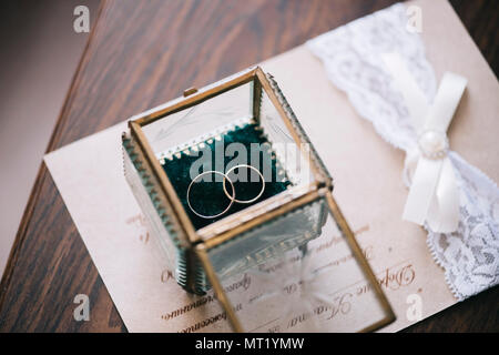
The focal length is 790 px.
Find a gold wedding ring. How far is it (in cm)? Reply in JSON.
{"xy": [224, 191], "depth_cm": 32.7}
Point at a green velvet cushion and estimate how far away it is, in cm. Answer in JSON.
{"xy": [214, 188], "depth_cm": 32.7}
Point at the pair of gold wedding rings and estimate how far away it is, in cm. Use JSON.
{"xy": [225, 190], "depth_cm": 32.8}
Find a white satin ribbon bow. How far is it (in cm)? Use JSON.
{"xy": [431, 149], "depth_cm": 35.8}
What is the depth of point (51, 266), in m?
0.350
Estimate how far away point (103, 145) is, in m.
0.362
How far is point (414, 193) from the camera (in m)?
0.355
